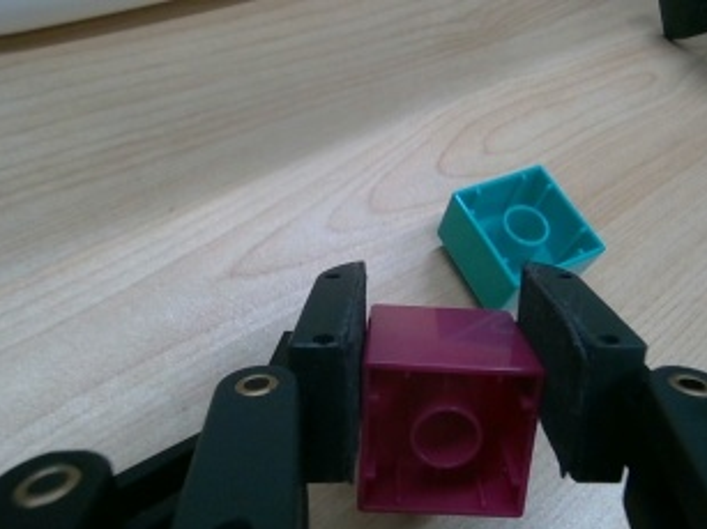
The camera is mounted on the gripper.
width of the magenta brick at (452, 373) in scene ... 1.1 in.
nearest pick (the teal toy brick at (514, 224), the magenta brick at (452, 373)) ... The magenta brick.
the magenta brick at (452, 373) → the teal toy brick at (514, 224) length ... 2.6 in.
